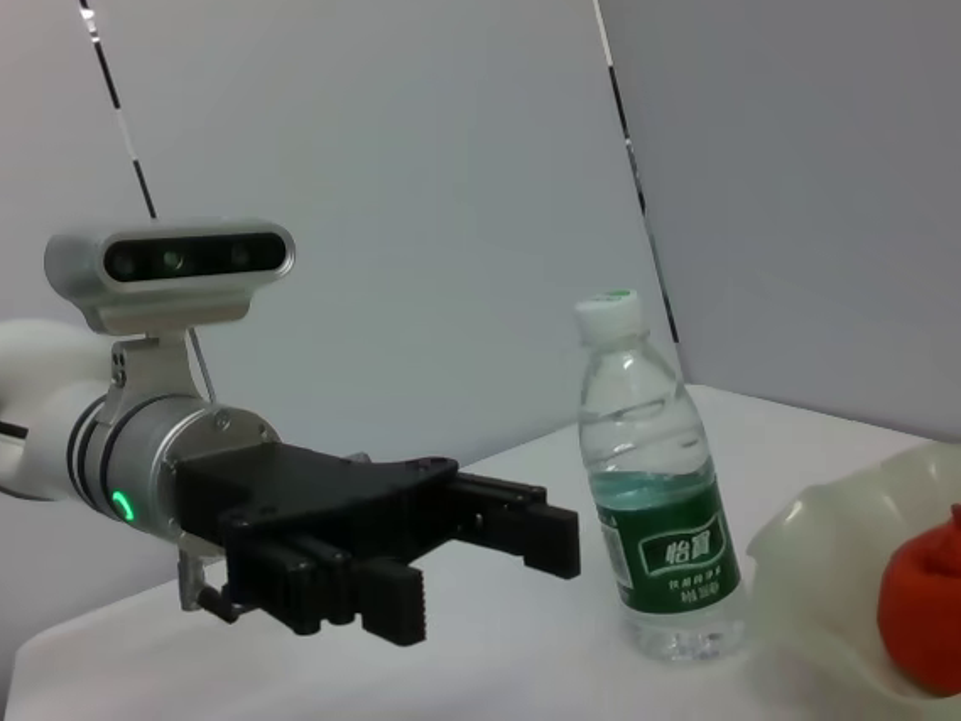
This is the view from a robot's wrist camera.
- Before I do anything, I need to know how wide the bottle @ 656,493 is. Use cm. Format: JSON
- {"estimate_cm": 6.0}
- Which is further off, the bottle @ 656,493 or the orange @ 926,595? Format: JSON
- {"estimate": "bottle"}
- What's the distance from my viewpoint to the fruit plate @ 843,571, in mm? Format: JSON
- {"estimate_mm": 483}
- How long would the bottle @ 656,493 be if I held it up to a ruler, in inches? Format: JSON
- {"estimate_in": 7.1}
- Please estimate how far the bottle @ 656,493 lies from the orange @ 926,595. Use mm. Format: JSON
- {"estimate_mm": 116}
